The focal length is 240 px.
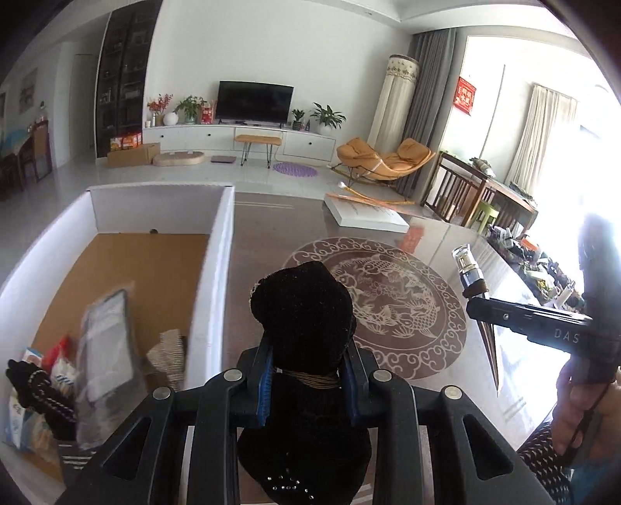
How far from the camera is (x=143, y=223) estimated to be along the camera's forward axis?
371mm

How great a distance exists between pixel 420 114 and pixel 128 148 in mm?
3446

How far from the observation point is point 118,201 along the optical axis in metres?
0.33

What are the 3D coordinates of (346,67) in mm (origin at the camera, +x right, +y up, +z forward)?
(524, 2506, 2140)

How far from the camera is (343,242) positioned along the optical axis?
1.662ft

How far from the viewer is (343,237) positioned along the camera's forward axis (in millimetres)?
523

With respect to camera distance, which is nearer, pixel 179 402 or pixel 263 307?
pixel 179 402

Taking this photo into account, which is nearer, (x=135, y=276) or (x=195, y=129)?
(x=135, y=276)

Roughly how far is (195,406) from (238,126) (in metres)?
2.94

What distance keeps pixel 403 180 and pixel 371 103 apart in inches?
44.64

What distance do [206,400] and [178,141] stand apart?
3.10 m

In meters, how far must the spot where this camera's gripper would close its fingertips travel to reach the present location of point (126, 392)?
0.22

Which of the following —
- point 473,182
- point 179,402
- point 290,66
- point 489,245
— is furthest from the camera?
point 290,66

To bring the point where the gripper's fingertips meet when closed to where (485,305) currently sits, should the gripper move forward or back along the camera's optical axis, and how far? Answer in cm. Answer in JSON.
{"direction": "forward", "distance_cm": 1.9}

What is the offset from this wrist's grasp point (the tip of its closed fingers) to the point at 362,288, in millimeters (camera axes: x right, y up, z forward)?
(100, 3, 271)

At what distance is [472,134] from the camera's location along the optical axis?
78.13 inches

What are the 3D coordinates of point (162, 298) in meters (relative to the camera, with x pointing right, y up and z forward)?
(-0.200, -0.041, 0.295)

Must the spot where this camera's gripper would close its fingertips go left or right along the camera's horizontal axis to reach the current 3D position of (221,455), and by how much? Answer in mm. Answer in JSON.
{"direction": "left", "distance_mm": 21}

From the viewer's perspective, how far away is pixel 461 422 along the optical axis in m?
0.05

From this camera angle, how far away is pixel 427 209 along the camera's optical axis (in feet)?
7.99

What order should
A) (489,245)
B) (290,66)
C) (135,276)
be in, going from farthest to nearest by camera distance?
(290,66), (489,245), (135,276)

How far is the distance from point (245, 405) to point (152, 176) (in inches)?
100.11

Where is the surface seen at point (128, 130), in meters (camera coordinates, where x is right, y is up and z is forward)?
(-2.230, 1.770, 2.029)

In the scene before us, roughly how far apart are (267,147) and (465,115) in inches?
94.25

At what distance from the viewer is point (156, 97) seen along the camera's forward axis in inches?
76.24

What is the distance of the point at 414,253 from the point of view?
53.9cm
